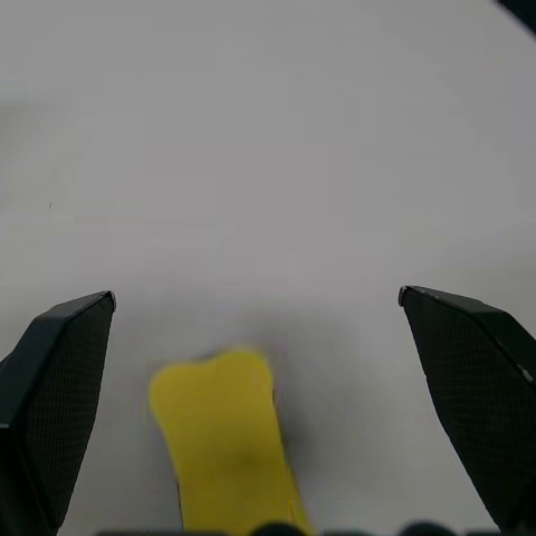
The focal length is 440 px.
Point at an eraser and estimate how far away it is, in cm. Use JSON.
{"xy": [228, 441], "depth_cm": 12.4}
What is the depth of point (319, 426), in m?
0.137
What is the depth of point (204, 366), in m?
0.137
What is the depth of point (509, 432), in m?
0.067
